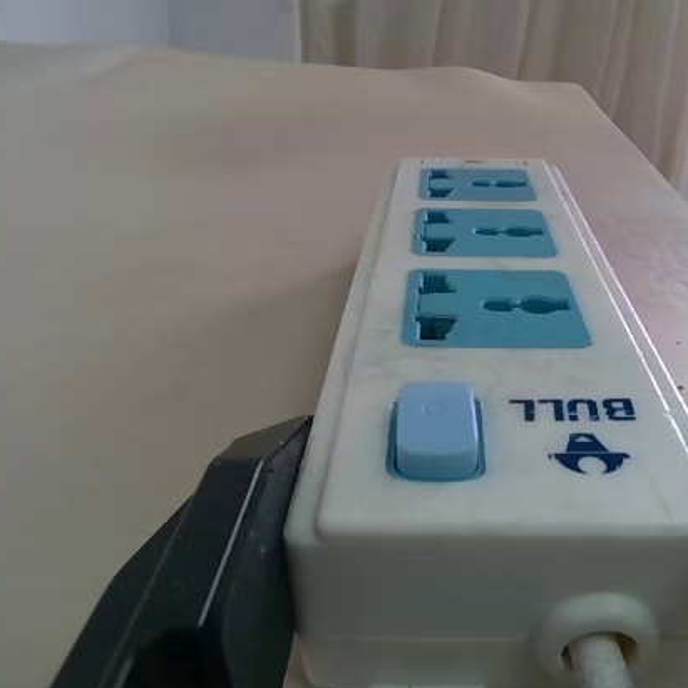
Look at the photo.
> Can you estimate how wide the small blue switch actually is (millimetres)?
11 mm
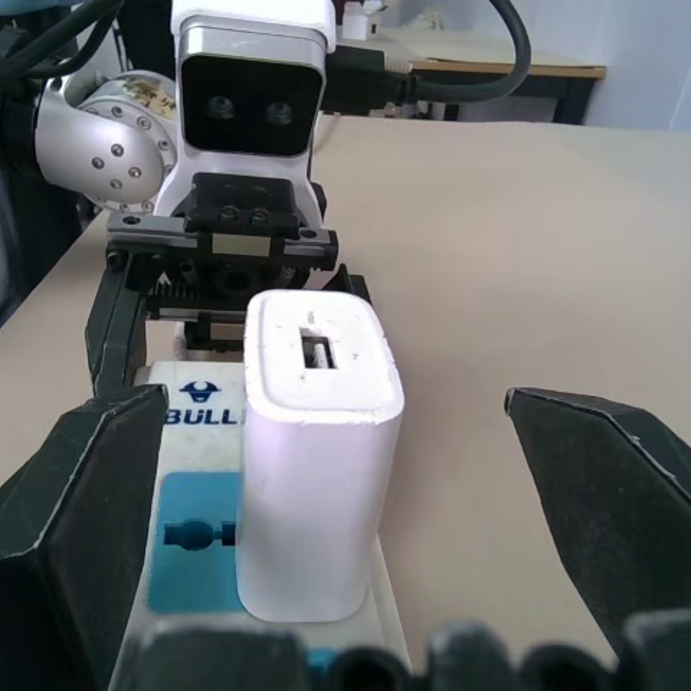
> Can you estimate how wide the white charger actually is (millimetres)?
24 mm
